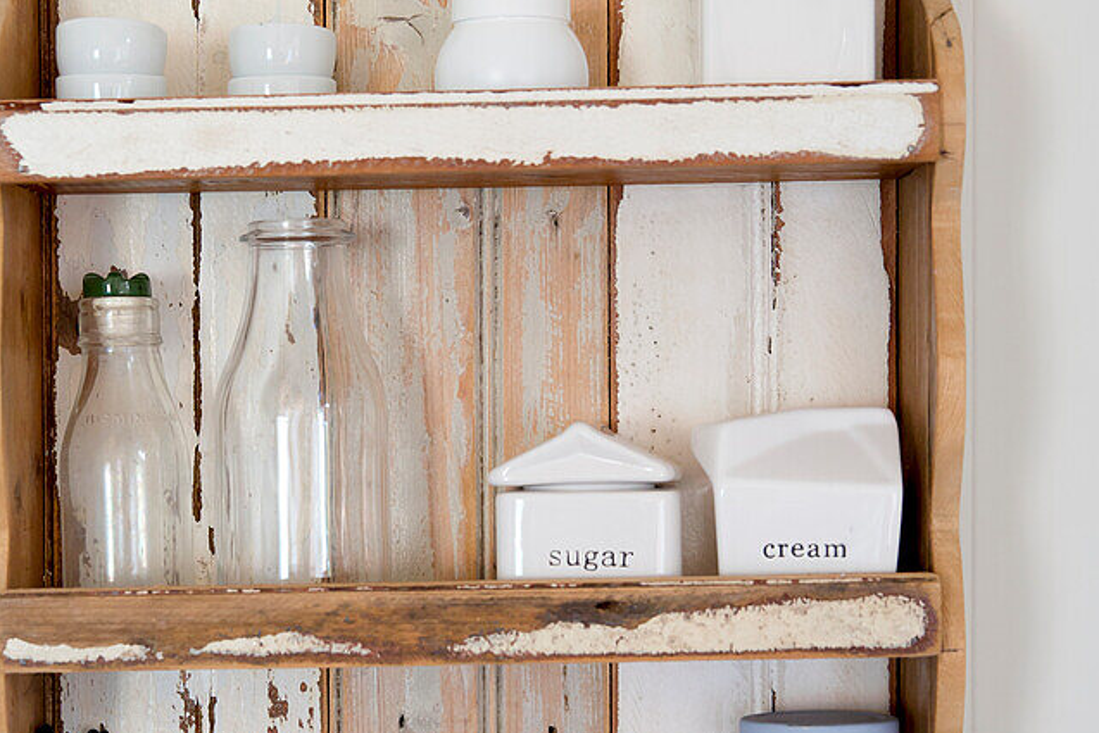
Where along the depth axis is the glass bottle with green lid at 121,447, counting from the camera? 41.2in
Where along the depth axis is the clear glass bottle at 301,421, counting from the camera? 40.7in
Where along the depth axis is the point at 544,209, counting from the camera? 42.4in
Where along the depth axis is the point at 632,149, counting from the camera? 38.6in
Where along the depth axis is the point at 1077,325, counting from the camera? 42.5in
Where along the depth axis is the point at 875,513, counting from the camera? 39.2in
